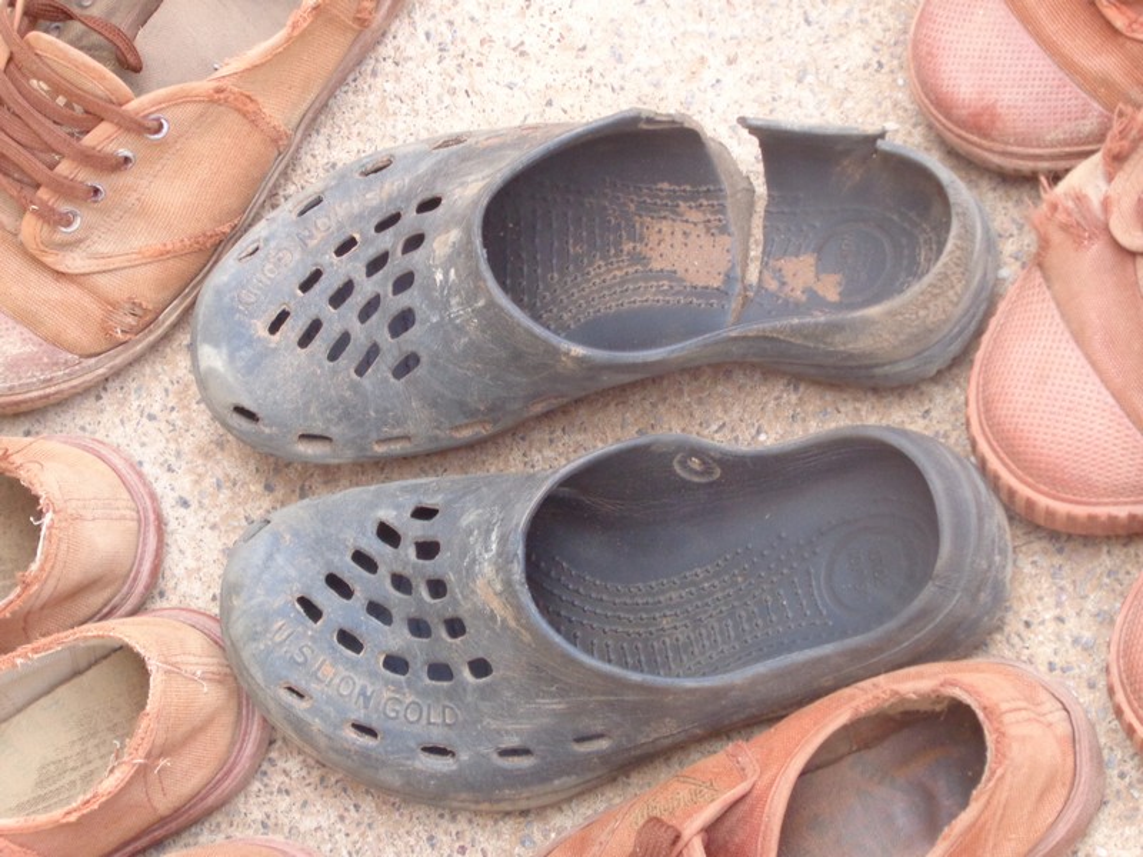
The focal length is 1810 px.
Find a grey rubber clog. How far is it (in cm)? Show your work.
Location: (576, 282)
Opposite edges: (193, 333), (987, 224)
Span in pixels = sqrt((987 - 193)^2 + (333 - 224)^2) = 801 px
True span ≈ 27.5 cm
Distance = focal length * true span / span in pixels = 1810 * 27.5 / 801 = 62.1 cm
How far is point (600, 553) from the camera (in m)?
0.625
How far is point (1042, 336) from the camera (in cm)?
58.0
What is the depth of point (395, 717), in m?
0.605
